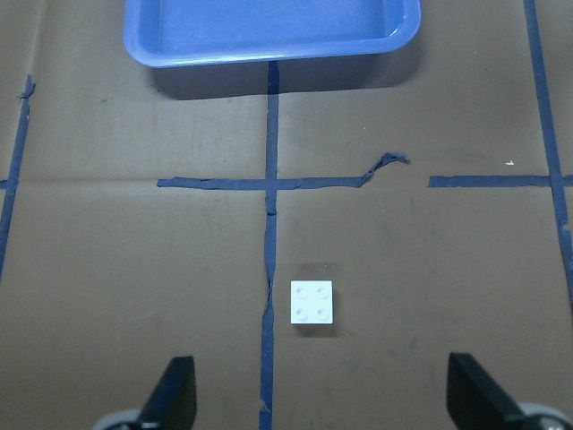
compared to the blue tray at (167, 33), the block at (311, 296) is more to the right in this shot.
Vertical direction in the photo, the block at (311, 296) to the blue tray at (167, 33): up.
